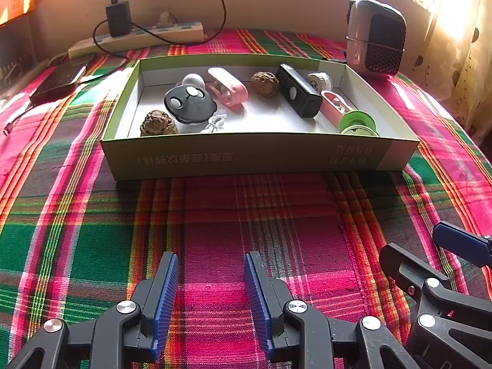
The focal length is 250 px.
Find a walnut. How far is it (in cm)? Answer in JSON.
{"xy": [157, 123], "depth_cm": 16.1}
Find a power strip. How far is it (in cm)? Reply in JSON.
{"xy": [186, 32], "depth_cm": 36.2}
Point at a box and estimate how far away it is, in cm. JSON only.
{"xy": [263, 137], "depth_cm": 14.2}
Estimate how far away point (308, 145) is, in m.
0.148
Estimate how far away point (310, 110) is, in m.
0.207
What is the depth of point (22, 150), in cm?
19.5
